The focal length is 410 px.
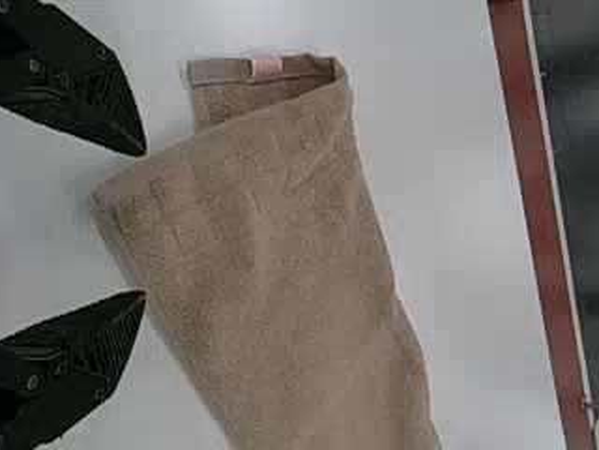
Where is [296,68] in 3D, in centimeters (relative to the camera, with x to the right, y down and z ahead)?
(-0.2, -12.3, 31.8)

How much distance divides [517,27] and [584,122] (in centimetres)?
124.2

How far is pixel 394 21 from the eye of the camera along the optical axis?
40.6cm

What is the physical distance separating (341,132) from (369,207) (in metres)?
0.072

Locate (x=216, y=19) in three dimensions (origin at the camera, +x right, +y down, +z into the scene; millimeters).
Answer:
(-61, -149, 292)

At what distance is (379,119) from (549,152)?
2857mm

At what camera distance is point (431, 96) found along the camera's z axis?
0.440 m

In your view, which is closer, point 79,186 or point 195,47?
point 79,186

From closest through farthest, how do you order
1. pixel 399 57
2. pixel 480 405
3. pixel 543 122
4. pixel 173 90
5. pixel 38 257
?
pixel 38 257 < pixel 173 90 < pixel 399 57 < pixel 480 405 < pixel 543 122

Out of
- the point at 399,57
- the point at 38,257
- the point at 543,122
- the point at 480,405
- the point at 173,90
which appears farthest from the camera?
the point at 543,122

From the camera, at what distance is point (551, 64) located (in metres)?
2.801

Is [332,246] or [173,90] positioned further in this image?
[332,246]

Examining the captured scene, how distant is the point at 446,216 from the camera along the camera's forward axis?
453 mm

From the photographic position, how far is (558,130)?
285.1cm

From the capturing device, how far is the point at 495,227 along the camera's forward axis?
511 mm

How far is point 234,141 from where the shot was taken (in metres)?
0.276

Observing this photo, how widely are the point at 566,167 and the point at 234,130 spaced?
3304 mm

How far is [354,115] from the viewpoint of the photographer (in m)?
0.371

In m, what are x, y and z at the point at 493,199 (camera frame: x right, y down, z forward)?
(0.242, -0.032, 0.510)

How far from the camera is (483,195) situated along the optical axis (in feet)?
1.631

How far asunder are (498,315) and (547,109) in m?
2.782

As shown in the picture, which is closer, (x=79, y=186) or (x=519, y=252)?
(x=79, y=186)

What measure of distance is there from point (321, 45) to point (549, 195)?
287.6 centimetres
